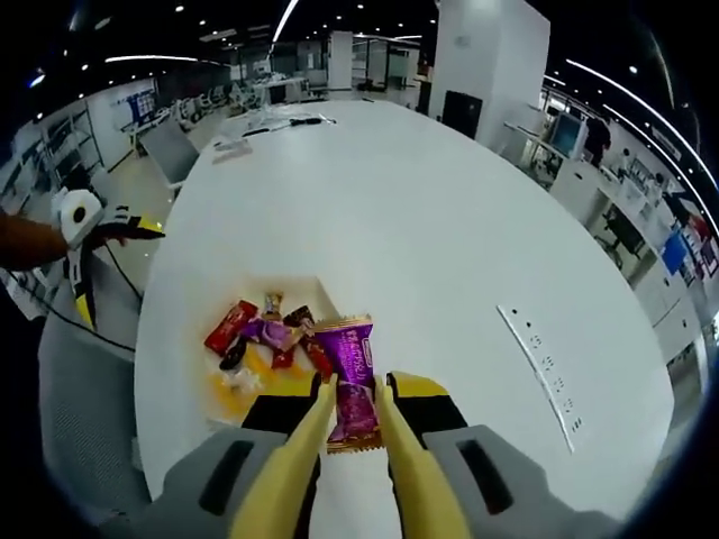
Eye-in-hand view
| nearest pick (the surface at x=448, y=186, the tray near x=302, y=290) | tray near x=302, y=290 |
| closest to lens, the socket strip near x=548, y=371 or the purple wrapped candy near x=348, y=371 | purple wrapped candy |
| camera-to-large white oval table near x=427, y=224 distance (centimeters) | 44.5 |
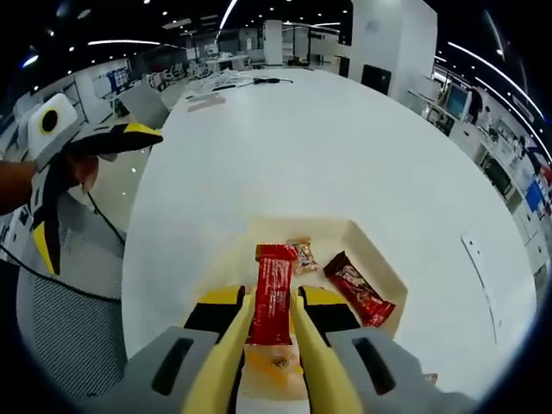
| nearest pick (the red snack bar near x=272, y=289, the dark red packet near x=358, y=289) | red snack bar |
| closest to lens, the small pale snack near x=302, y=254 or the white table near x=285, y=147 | small pale snack |
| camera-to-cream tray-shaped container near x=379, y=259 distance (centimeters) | 17.6 |
